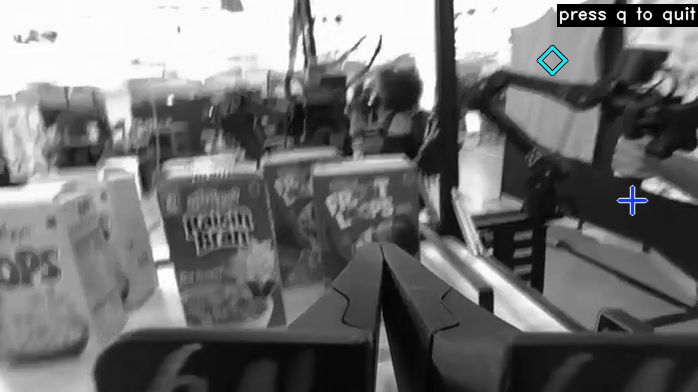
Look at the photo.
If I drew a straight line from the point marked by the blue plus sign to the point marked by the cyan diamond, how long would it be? Around 5.0 feet.
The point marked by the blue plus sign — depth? Around 10.2 feet.
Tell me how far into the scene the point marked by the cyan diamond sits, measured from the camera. Around 11.3 feet.
